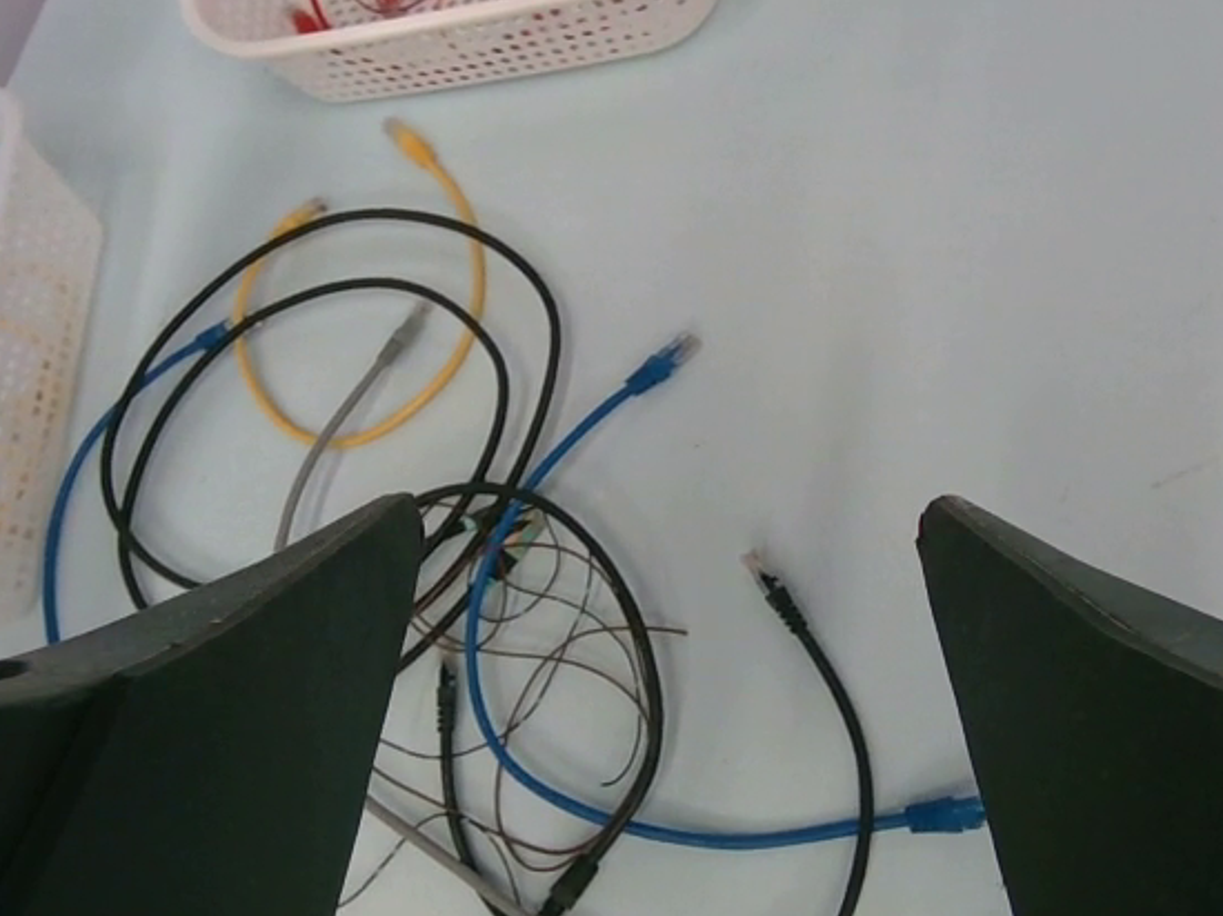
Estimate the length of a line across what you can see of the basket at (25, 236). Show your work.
True size ≈ 28.1 cm
Edges: (26, 143), (26, 610)
Apparent size = 610 - 143 = 467 px
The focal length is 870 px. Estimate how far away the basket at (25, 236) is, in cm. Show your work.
Distance = focal length * true size / apparent size = 870 * 28.1 / 467 = 52.3 cm
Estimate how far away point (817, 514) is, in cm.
42.7
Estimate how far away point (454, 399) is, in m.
0.496
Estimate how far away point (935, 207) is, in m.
0.458
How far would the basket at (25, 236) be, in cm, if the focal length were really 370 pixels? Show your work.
Distance = focal length * true size / apparent size = 370 * 28.1 / 467 = 22.3 cm
